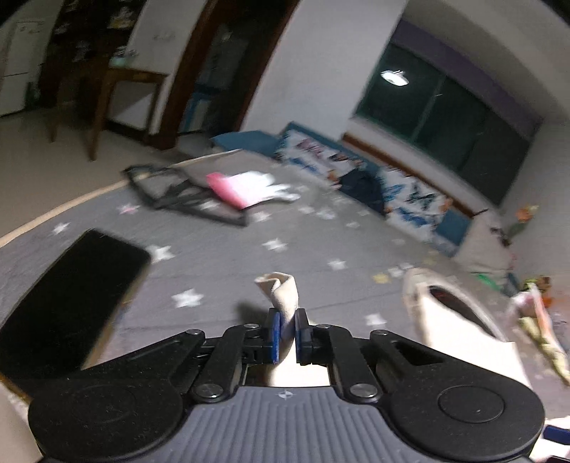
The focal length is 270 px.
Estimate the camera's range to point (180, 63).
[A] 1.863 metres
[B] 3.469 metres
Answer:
A
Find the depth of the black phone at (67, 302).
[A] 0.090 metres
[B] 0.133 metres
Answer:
B
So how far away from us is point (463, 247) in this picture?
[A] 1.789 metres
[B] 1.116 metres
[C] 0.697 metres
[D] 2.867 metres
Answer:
A
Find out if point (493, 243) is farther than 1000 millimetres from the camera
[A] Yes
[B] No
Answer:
A
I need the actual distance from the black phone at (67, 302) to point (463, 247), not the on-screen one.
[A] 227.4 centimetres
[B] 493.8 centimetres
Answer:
A
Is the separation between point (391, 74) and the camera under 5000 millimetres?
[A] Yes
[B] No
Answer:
A
